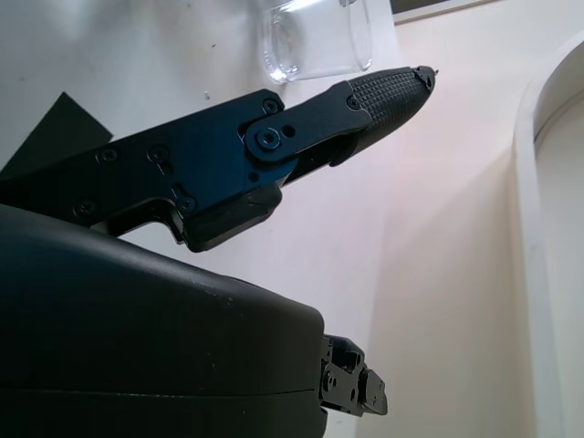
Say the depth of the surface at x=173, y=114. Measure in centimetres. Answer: 22.5 cm.
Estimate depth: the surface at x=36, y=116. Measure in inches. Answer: 6.2 in.
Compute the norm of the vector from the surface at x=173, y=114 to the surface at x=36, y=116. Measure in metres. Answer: 0.080 m.
